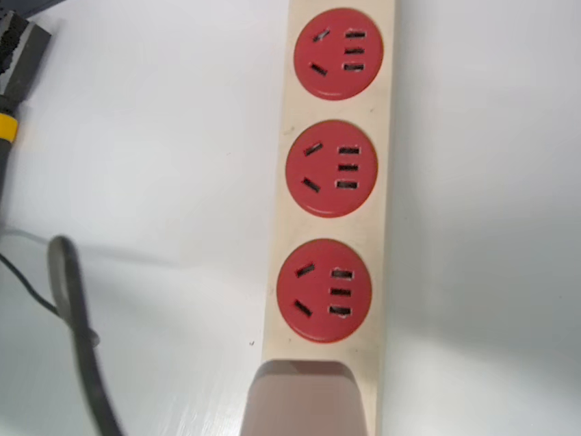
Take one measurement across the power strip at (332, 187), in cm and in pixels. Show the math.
Real size ≈ 4.3 cm
Edge pixels: (279, 184), (386, 191)
Size in pixels = √((386 - 279)² + (191 - 184)²) = 107 px
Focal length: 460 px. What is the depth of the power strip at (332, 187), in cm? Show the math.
Distance from the camera = focal length · real size / size in pixels = 460 · 4.3 / 107 = 18.5 cm
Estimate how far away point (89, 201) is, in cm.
24.0
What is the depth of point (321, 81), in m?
0.189
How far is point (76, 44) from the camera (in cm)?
25.6
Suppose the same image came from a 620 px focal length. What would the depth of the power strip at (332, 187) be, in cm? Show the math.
Distance from the camera = focal length · real size / size in pixels = 620 · 4.3 / 107 = 24.9 cm
